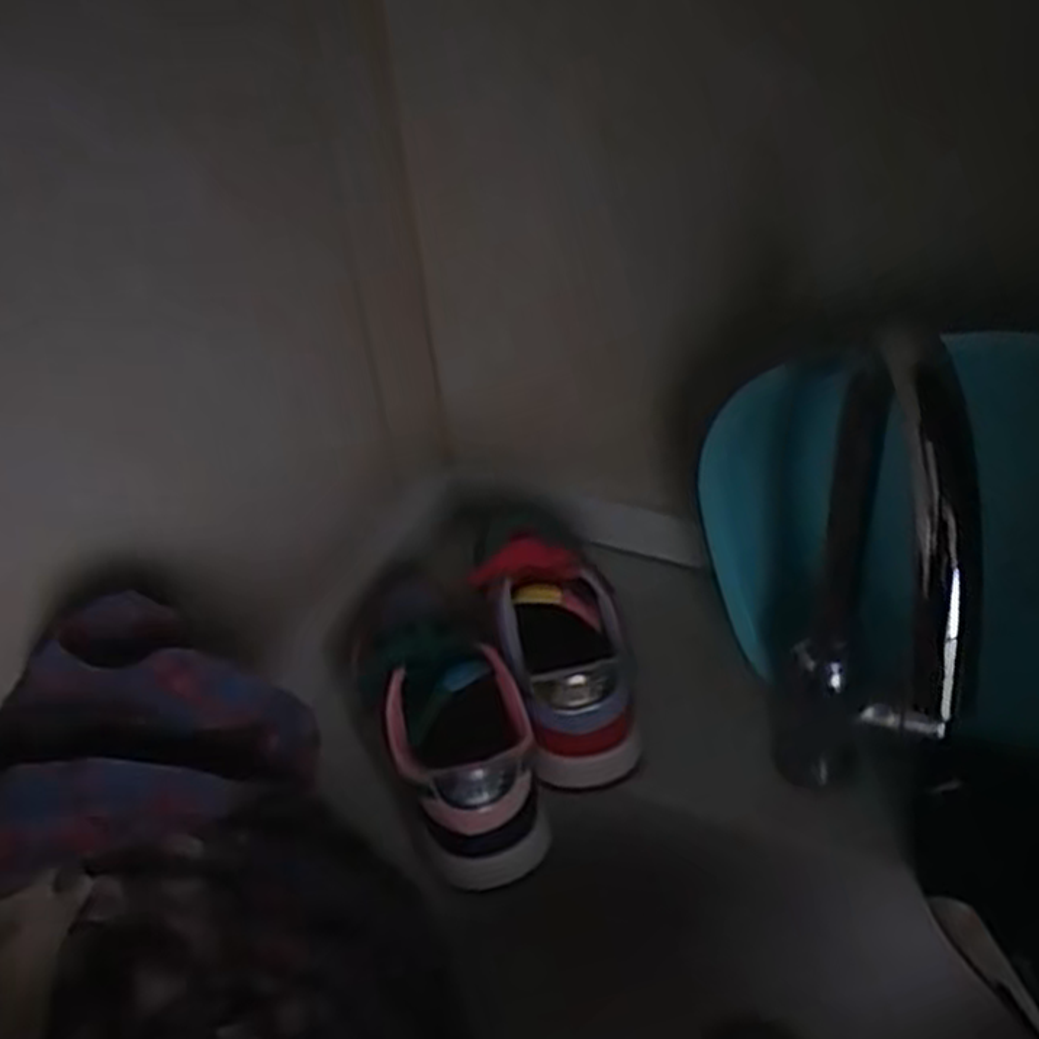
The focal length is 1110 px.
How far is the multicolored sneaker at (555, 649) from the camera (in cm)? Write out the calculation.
Edge pixels: (521, 508), (615, 782)
Actual span across the view: about 18.3 cm
Span in the image = sqrt((615 - 521)^2 + (782 - 508)^2) = 290 px
Depth = focal length * actual span / span in the image = 1110 * 18.3 / 290 = 70.0 cm
